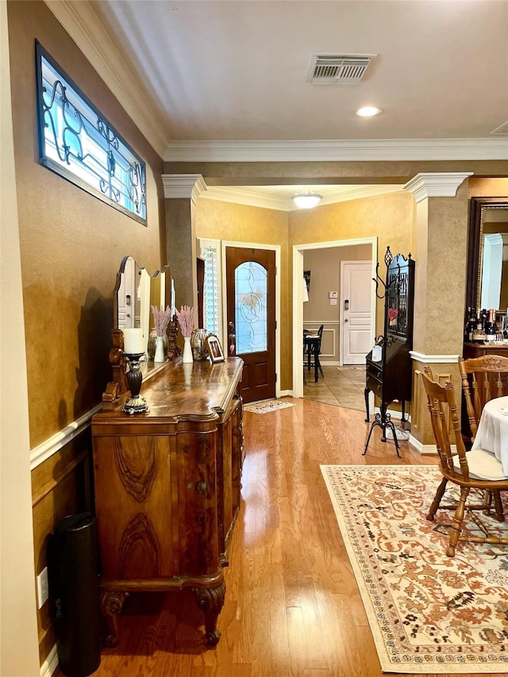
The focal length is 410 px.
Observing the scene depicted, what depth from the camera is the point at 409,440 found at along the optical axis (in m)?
4.16

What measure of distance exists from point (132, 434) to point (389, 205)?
4.41m

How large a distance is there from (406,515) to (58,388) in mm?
2299

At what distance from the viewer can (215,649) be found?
1.72 meters

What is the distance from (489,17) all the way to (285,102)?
1248 mm

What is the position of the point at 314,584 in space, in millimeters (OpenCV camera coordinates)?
(308, 1248, 2098)

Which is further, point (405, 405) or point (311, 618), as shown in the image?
point (405, 405)

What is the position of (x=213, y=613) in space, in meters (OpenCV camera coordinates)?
(-0.17, 1.14, 1.72)

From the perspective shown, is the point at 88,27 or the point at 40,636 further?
the point at 88,27

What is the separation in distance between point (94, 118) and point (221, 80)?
90 centimetres

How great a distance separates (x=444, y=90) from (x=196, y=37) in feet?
5.45

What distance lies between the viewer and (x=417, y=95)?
2779mm

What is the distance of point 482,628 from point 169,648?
1.35 m

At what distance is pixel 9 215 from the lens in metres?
1.24

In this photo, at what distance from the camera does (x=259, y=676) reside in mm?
1580

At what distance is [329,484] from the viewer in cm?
319

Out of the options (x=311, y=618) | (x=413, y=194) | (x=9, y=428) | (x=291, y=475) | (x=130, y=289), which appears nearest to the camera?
(x=9, y=428)

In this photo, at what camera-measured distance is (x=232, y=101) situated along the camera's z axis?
9.25 feet

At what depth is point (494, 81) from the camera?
262cm

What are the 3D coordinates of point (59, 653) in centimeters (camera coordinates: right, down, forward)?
(-75, 122, 160)

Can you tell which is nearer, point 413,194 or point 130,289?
point 130,289

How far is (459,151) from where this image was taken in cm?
364

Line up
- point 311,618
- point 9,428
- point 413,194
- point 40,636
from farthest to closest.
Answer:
point 413,194
point 311,618
point 40,636
point 9,428
